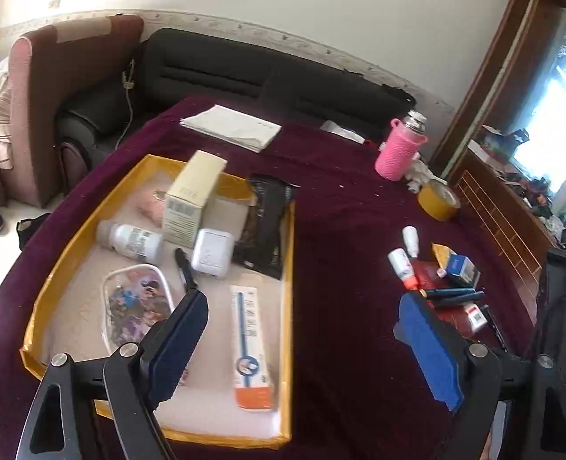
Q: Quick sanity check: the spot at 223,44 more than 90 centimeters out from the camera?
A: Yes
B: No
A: A
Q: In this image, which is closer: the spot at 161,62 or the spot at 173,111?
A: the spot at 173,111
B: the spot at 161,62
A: A
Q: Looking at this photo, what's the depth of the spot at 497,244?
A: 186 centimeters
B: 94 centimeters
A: B
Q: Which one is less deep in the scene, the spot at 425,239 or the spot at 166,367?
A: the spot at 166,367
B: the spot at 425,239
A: A
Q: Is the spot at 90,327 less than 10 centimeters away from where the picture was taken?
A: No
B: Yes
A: A
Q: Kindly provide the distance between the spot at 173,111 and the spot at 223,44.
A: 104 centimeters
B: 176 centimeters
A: A
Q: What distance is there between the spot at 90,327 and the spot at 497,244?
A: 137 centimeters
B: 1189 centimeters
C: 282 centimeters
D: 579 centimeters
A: A
